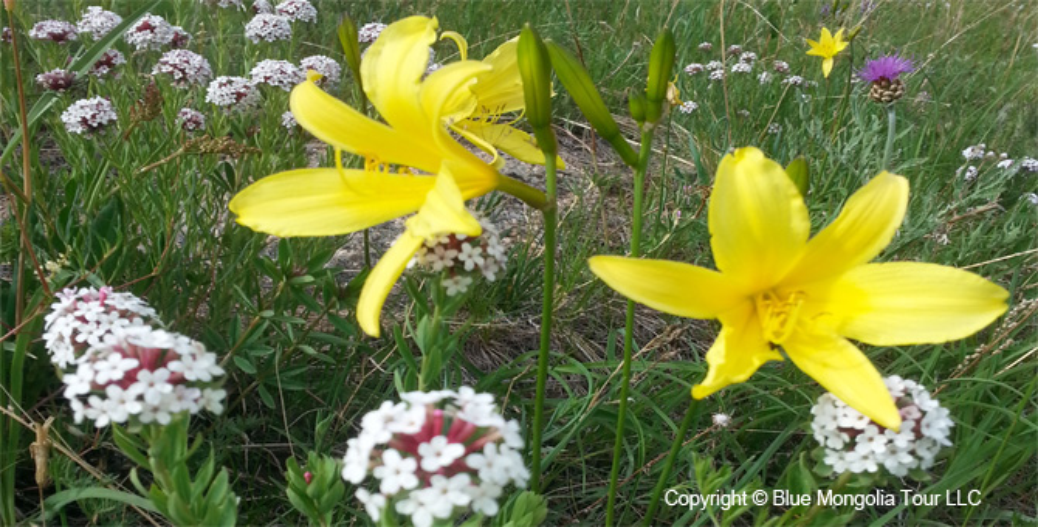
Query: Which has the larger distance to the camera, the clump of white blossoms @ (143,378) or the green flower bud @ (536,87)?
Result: The green flower bud.
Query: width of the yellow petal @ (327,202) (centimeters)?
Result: 1.8 centimeters.
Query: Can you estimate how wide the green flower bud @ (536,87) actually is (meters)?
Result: 0.007 meters.
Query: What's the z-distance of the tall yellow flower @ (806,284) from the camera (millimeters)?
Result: 321 millimeters.
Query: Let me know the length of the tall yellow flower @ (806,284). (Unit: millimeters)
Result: 107 millimeters.
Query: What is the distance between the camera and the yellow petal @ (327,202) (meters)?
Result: 0.320 meters.
